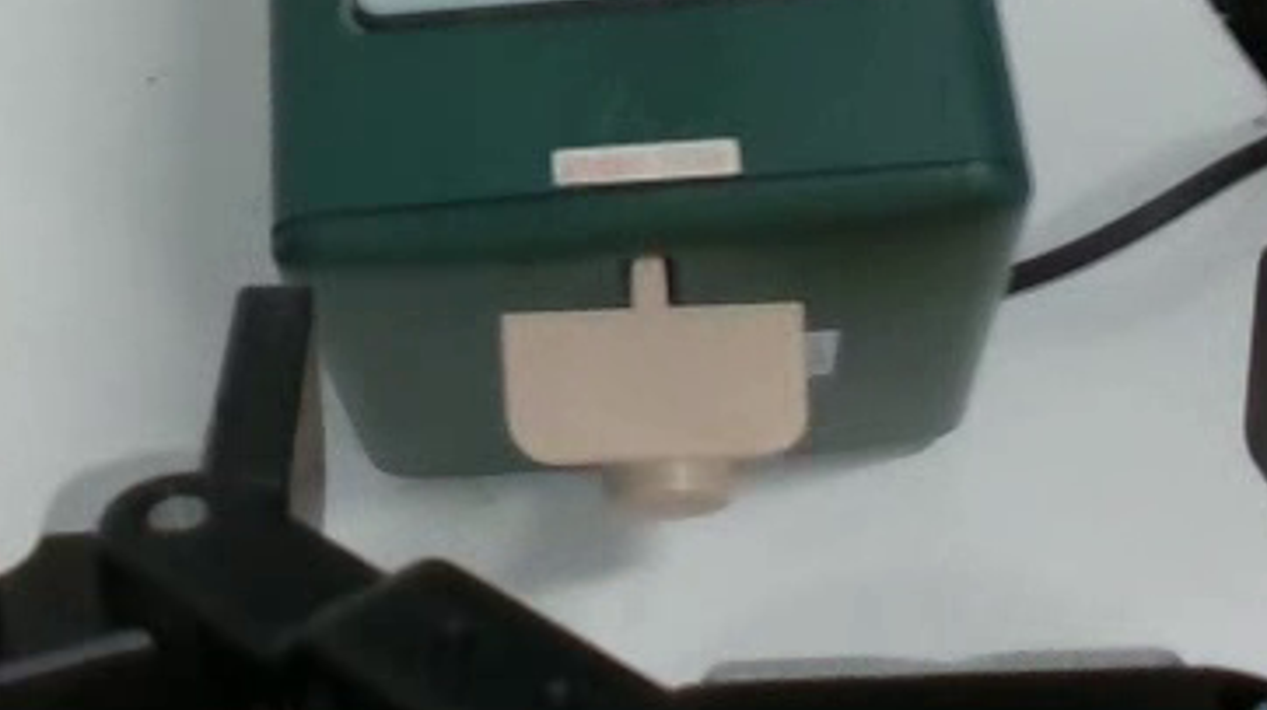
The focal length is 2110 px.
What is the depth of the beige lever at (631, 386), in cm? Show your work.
Actual size ~ 4.9 cm
Edge pixels: (505, 386), (806, 386)
Apparent size = 806 - 505 = 301 px
Depth = focal length * actual size / apparent size = 2110 * 4.9 / 301 = 34.3 cm
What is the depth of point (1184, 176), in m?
0.499
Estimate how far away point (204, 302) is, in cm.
51.5
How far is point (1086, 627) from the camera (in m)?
0.460
